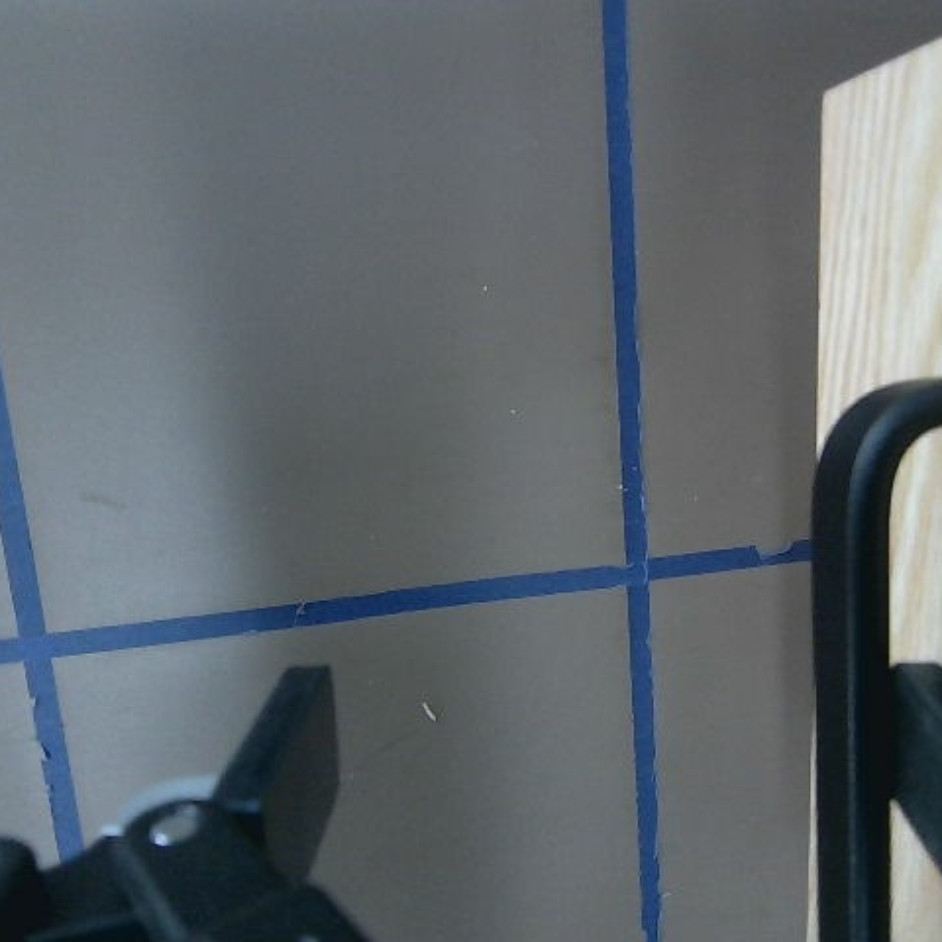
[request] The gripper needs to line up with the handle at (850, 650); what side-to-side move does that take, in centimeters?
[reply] right: 3.4 centimeters
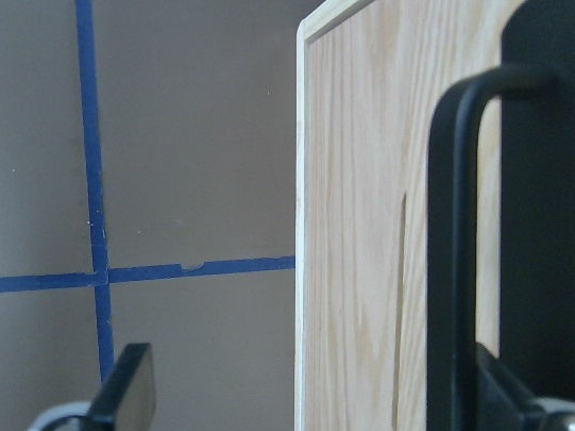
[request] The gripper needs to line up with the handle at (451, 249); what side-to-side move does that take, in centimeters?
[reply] right: 3.7 centimeters
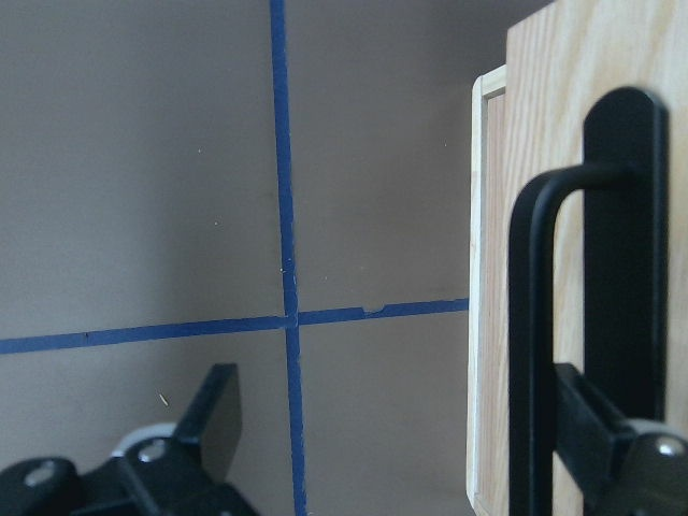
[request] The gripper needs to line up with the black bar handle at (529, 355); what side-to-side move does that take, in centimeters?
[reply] right: 3.6 centimeters
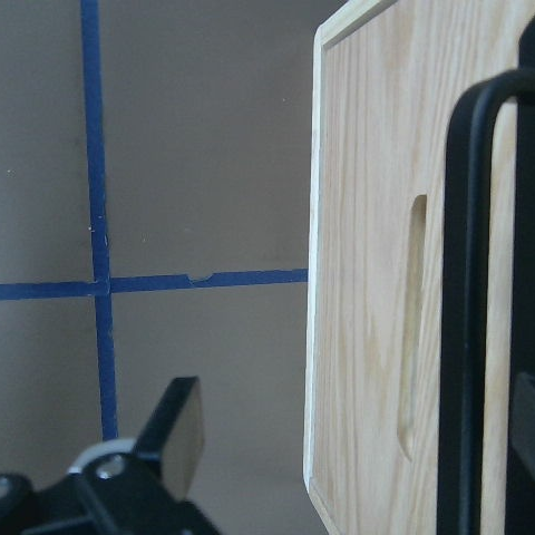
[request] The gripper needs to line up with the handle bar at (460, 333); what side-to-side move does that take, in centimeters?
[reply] right: 2.7 centimeters
